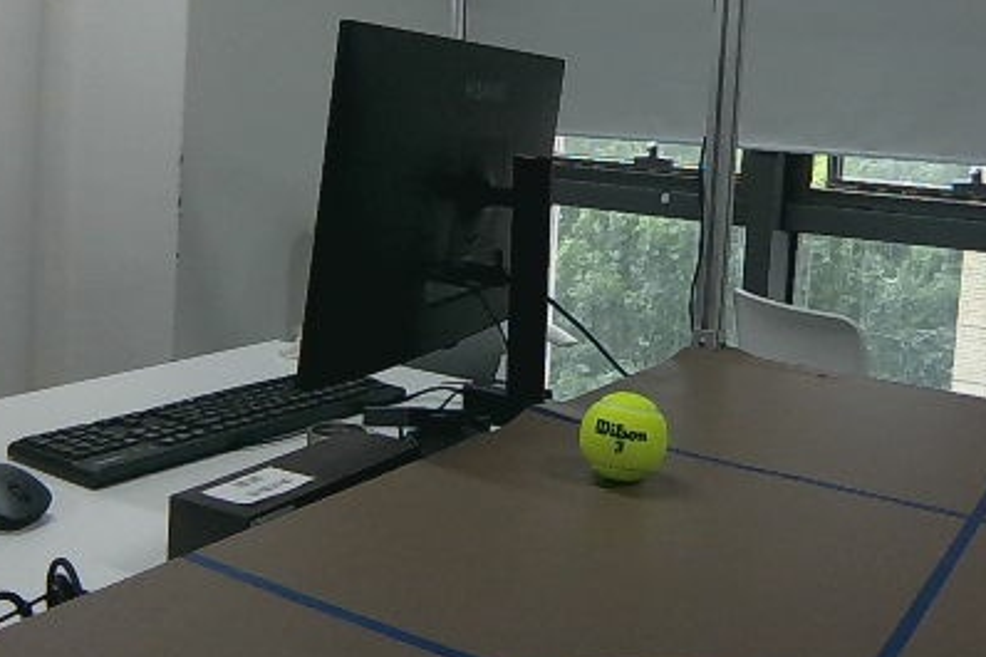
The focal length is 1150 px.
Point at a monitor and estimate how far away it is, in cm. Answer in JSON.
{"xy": [437, 120], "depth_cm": 110.3}
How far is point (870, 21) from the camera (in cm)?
255.1
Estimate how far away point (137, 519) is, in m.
1.01
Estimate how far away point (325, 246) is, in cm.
95.4
